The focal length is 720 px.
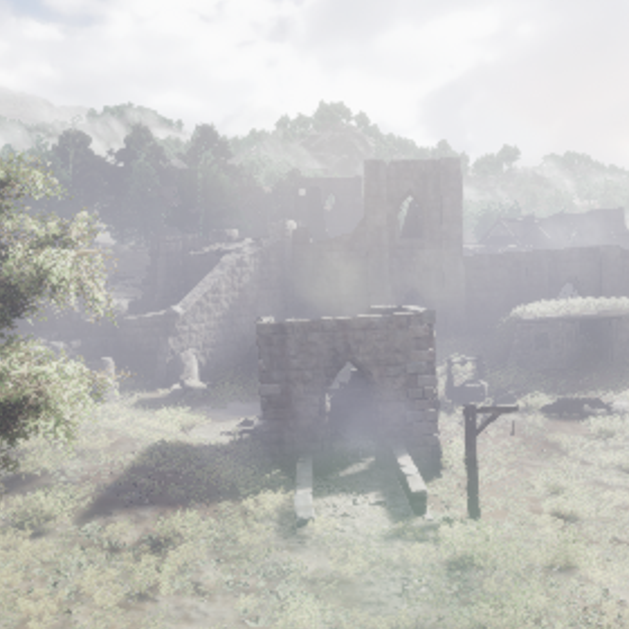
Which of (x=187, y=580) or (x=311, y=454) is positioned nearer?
(x=187, y=580)

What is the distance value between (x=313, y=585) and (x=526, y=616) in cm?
477

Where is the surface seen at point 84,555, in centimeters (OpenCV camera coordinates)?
(-561, 600, 1778)

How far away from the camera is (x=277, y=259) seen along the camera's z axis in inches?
1727

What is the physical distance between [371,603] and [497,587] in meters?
2.78

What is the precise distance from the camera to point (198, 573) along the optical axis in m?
16.8

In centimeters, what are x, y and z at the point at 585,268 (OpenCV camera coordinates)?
(1724, -278, 4474)

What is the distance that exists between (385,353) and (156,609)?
38.4 ft

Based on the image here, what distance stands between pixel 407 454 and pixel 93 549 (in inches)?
395

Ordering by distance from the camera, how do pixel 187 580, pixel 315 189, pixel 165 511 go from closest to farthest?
pixel 187 580 < pixel 165 511 < pixel 315 189

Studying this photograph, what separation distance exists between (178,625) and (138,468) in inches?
324

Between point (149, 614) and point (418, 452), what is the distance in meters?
11.7

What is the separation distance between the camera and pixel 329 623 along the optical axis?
14596mm

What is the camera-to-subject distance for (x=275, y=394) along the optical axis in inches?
955

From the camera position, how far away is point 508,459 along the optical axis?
2627 centimetres

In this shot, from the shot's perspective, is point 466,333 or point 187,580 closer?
point 187,580

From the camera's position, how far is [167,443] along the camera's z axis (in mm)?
24517

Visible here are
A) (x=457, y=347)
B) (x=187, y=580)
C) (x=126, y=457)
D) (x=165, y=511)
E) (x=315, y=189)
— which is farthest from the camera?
(x=315, y=189)

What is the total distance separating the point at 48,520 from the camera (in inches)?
786

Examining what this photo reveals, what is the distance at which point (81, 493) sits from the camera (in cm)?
2107

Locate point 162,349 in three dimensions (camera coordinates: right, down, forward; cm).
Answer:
(-756, 189, 3687)

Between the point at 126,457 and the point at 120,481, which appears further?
the point at 126,457

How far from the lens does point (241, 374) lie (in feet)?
129
